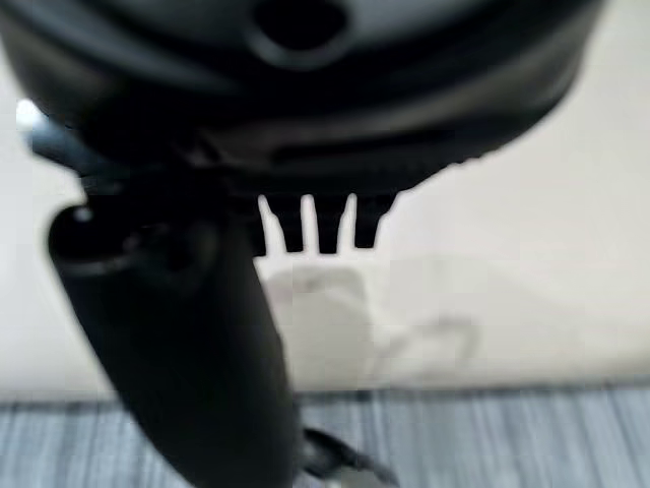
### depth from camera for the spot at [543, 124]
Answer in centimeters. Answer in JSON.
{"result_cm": 27.2}

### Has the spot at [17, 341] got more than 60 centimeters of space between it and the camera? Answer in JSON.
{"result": false}

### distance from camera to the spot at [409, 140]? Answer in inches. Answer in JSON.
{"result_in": 2.4}

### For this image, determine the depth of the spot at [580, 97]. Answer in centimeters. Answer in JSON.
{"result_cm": 28.0}

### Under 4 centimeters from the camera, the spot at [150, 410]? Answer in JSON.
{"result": false}

